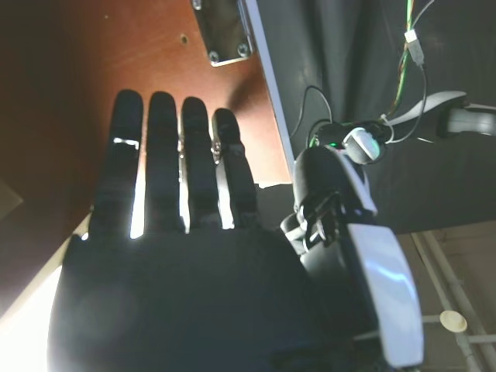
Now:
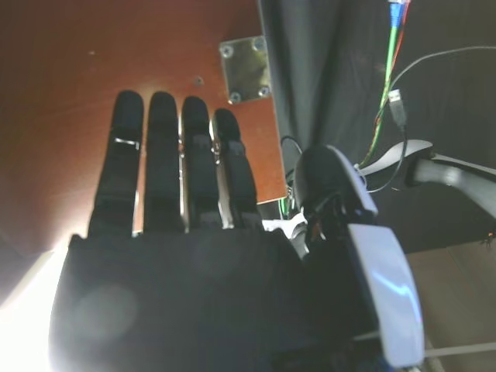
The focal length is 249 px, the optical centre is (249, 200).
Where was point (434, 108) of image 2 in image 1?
[477, 67]
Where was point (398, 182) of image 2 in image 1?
[430, 133]
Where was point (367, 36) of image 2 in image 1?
out of view
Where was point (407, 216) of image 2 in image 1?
[451, 186]
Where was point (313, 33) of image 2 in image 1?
out of view
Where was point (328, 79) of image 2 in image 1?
[360, 44]
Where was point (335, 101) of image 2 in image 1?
[369, 66]
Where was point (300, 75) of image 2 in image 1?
[331, 43]
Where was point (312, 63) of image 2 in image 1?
[343, 30]
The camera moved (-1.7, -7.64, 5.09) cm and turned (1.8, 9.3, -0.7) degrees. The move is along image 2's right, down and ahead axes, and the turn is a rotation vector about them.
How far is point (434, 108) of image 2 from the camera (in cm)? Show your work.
Same point in image 1: (477, 67)
Lens distortion: too large to triangulate
Estimated depth: about 73.3 cm
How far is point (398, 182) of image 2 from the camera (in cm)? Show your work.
Same point in image 1: (430, 133)
Lens distortion: too large to triangulate
Estimated depth: about 46.5 cm
